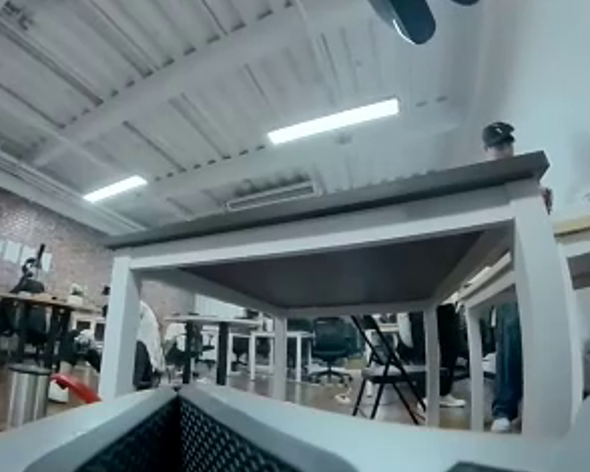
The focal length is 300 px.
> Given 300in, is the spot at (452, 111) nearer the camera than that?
yes
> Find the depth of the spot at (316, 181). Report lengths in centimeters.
~489cm
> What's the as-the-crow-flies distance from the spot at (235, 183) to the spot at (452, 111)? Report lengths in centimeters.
~318cm
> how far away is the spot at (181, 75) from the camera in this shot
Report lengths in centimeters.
~241cm
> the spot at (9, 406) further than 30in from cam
yes
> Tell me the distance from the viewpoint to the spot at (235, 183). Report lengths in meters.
~4.86m
